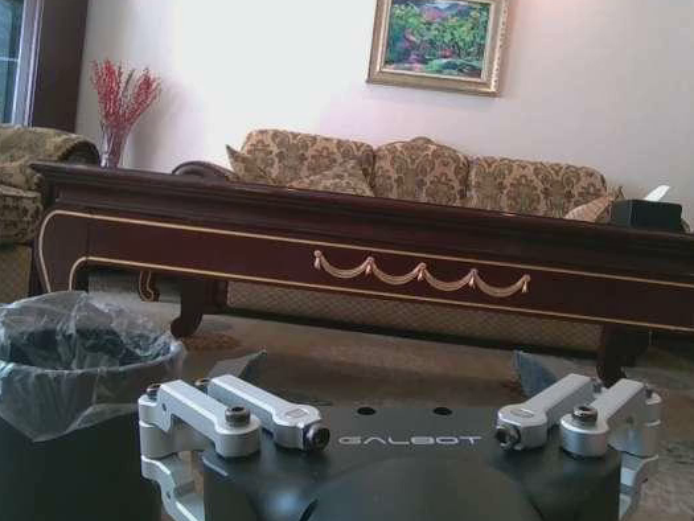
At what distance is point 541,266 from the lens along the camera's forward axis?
1071 millimetres

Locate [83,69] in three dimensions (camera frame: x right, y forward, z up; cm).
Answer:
(-166.1, 327.4, 121.0)

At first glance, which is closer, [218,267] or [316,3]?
[218,267]

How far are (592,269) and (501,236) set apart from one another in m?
0.20

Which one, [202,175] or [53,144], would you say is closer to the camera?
[53,144]

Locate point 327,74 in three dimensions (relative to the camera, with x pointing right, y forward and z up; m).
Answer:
(-0.122, 3.169, 1.150)

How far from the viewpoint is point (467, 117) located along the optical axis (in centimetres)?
312.1

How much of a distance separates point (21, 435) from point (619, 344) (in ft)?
5.84

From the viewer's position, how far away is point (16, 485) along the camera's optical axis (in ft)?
1.78

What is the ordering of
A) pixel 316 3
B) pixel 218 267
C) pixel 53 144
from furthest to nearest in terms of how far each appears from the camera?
pixel 316 3
pixel 53 144
pixel 218 267

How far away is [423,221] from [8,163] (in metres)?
1.46

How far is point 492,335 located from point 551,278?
1225 mm

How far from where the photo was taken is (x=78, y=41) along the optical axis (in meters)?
3.19

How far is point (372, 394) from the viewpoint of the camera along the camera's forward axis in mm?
1427

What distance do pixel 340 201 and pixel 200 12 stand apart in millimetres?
2733

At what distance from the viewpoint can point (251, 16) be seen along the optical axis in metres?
3.18

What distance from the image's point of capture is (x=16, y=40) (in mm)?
2949

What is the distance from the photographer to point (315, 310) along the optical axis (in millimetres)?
2292

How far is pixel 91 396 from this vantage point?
0.55 m

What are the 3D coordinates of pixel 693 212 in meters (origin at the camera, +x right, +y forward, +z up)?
(2.086, 3.013, 0.290)

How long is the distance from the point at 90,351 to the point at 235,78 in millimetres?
2814

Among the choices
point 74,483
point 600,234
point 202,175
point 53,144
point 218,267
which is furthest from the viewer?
point 202,175

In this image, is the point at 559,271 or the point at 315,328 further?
the point at 315,328
